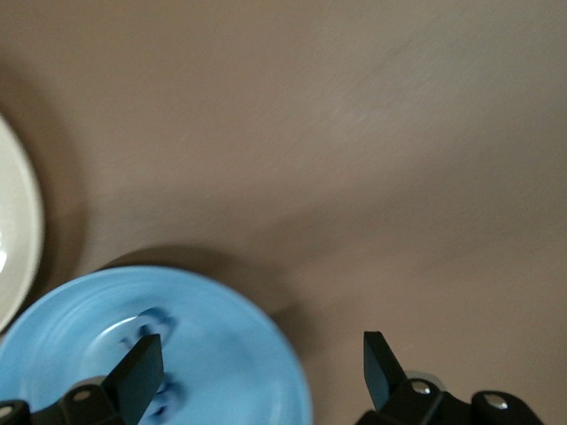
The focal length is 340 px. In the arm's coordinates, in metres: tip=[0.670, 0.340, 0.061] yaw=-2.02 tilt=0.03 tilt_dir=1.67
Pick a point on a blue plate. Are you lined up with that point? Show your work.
Blue plate: at (233, 369)
Spot straight below the gripper: (270, 291)
Error right in the image ≈ -0.026 m
Error up in the image ≈ -0.052 m
Image right, in the arm's axes = (cos(yaw), sin(yaw)) = (cos(-2.02), sin(-2.02)) = (-0.434, -0.901)
Image up, in the arm's axes = (-sin(yaw), cos(yaw)) = (0.901, -0.434)
Move = error right * image right + error up * image up = -0.026 * (-0.434, -0.901) + (-0.052) * (0.901, -0.434) = (-0.036, 0.046) m
Target = tip + move = (0.670, 0.340) + (-0.036, 0.046) = (0.634, 0.386) m
Length of the move = sqrt((-0.036)^2 + 0.046^2) = 0.058 m
Lined up (within 0.02 m)? 0.058 >= 0.02, so no
